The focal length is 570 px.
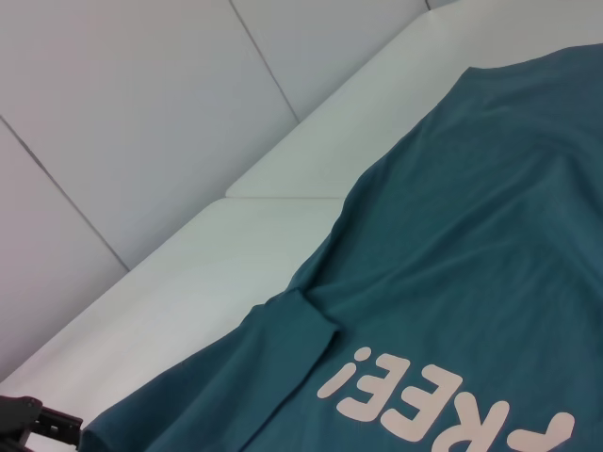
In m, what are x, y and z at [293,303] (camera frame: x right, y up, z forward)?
(-0.012, -0.066, 0.500)

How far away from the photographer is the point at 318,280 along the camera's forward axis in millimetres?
534

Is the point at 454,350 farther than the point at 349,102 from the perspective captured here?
No

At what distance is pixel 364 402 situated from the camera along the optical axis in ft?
1.250

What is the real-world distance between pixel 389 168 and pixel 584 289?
0.316m

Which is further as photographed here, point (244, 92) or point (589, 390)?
point (244, 92)

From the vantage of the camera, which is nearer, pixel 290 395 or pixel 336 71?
pixel 290 395

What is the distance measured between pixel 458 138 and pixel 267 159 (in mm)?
392

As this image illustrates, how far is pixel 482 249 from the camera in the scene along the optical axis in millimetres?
444

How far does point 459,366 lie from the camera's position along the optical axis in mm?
363

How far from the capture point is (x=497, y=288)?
40.1 centimetres

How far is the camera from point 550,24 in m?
0.754

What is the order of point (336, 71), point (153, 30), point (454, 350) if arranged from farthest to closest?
point (336, 71) → point (153, 30) → point (454, 350)

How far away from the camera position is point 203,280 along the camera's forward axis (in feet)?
2.255

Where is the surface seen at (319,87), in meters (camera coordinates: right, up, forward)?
(0.023, 0.257, 1.038)

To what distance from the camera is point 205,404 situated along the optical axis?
44.0cm

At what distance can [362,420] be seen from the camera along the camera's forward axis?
1.213 feet

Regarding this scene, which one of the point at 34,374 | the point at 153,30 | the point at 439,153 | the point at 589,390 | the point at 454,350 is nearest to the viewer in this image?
the point at 589,390

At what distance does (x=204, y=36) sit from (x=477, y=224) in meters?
0.601

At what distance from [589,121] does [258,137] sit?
1.901 feet

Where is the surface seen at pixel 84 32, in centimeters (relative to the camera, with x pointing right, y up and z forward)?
(-30.9, 27.3, 80.1)

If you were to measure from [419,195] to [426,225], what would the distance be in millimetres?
60

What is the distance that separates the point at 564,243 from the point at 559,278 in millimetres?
32
